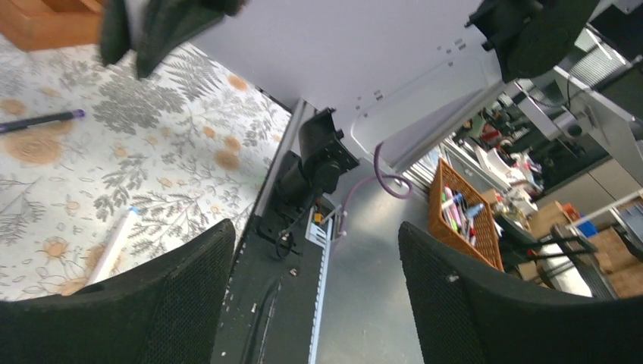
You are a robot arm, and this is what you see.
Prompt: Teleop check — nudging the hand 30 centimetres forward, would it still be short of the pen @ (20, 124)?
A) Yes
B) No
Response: B

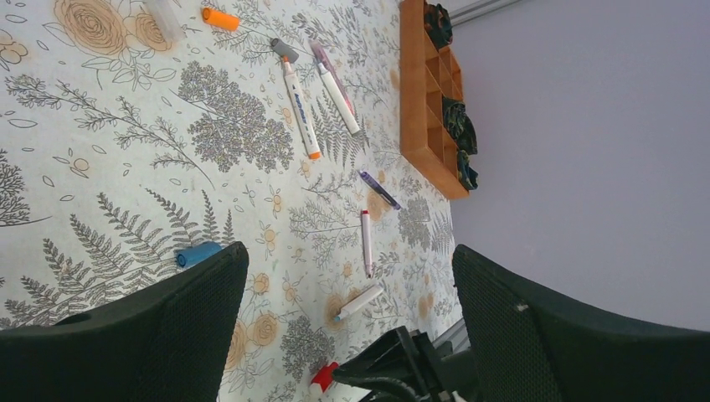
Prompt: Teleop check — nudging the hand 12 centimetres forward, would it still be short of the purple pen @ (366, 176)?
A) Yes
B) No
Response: A

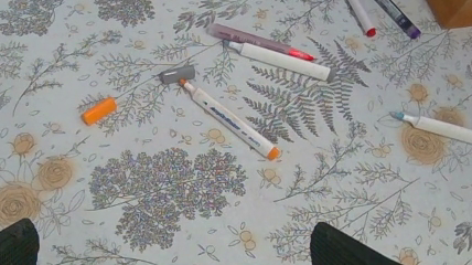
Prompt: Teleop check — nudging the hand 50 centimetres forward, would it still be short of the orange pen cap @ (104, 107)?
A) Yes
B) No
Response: B

